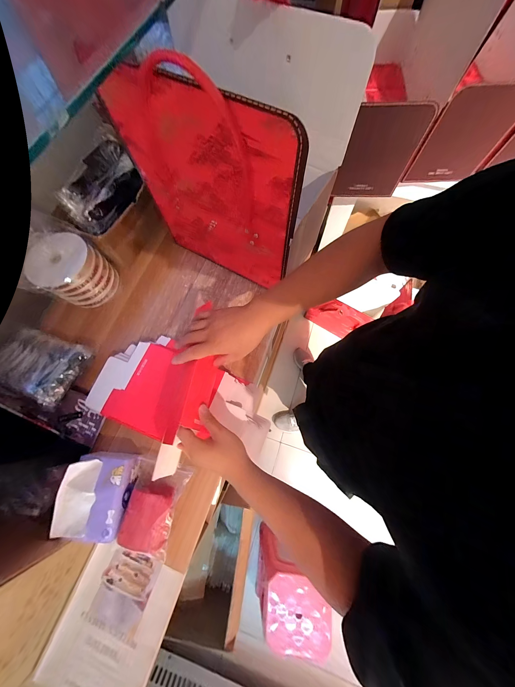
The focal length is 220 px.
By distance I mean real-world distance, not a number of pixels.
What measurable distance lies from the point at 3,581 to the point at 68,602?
0.860 ft

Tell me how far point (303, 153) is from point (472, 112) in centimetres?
61.1

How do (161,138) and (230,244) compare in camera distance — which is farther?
(230,244)

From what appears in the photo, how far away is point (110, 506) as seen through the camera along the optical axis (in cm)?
41.1

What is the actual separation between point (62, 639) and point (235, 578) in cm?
56.2

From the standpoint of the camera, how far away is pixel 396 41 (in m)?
0.69

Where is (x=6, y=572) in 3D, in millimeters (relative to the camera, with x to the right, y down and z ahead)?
(-355, 324, 317)

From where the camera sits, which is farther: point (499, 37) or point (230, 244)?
point (499, 37)

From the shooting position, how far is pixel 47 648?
441 millimetres

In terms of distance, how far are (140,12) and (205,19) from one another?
10.2 centimetres

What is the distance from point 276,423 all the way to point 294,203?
3.531 feet

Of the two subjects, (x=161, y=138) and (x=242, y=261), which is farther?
(x=242, y=261)

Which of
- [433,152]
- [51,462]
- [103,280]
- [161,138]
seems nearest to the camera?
[161,138]

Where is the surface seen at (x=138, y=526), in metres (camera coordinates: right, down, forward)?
(-0.214, 0.328, 0.401)

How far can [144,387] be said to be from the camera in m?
0.49

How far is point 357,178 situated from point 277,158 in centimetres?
48.1

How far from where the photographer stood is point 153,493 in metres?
0.42

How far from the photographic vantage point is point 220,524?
1050 mm

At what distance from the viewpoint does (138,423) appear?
18.08 inches

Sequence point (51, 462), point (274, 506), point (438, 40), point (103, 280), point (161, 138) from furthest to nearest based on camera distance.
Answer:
point (438, 40), point (103, 280), point (51, 462), point (161, 138), point (274, 506)

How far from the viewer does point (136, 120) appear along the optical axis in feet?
1.14

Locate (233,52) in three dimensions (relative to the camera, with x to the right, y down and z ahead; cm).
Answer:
(-3.9, -47.4, 36.5)

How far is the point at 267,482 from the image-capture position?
1.042 feet
